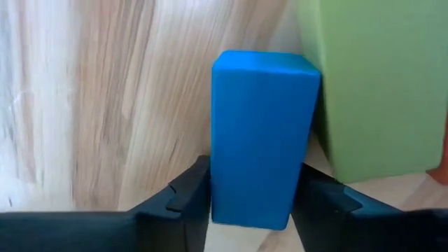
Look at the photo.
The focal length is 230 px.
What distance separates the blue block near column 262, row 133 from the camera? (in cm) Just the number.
7.3
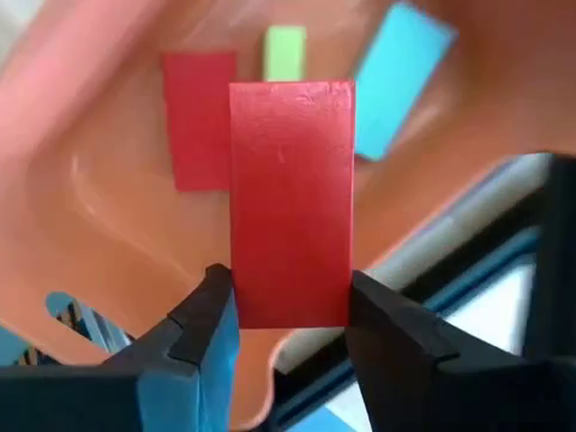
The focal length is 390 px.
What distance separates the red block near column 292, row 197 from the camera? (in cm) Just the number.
9.2
